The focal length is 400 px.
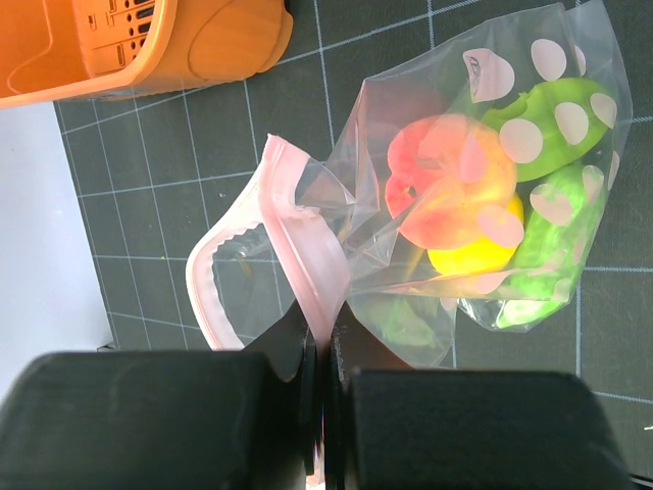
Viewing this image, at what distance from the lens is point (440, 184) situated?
0.28 m

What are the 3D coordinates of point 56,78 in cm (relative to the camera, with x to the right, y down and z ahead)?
(-35.0, -21.5, 51.0)

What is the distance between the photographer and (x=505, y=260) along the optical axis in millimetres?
274

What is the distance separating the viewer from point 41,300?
69.9 centimetres

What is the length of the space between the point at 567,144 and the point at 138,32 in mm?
495

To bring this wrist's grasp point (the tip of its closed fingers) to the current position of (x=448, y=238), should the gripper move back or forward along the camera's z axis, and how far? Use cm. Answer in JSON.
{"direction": "forward", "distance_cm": 12.5}

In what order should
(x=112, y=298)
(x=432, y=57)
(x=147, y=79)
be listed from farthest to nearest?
(x=112, y=298) > (x=432, y=57) > (x=147, y=79)

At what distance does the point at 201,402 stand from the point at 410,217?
0.26 metres

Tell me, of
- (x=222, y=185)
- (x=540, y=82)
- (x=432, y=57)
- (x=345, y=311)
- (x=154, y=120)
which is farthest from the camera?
(x=154, y=120)

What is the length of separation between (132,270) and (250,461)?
70.0 centimetres

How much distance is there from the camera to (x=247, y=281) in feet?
1.71

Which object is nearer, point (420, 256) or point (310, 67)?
point (420, 256)

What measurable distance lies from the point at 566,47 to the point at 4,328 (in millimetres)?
849

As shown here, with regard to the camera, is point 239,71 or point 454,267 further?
point 239,71

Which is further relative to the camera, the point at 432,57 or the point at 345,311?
the point at 432,57

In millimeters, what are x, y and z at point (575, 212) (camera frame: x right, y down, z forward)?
(170, -22, 272)

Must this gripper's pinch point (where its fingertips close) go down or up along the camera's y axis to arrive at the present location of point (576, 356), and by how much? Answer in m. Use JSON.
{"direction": "down", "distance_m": 0.076}

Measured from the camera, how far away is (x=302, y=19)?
39.0cm

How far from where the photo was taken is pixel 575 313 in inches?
12.78

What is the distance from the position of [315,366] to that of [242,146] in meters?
0.43

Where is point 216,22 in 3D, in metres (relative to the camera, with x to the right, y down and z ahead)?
(-0.086, -0.171, 0.307)

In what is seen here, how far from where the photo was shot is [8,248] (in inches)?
25.83

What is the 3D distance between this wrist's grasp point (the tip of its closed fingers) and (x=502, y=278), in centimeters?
18.7

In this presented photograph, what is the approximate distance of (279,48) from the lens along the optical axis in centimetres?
39.8

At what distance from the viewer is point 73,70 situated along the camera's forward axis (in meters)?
0.53

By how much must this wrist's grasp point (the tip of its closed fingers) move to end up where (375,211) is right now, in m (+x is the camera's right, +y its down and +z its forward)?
(0.038, -0.042, 0.142)

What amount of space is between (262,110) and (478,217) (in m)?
0.28
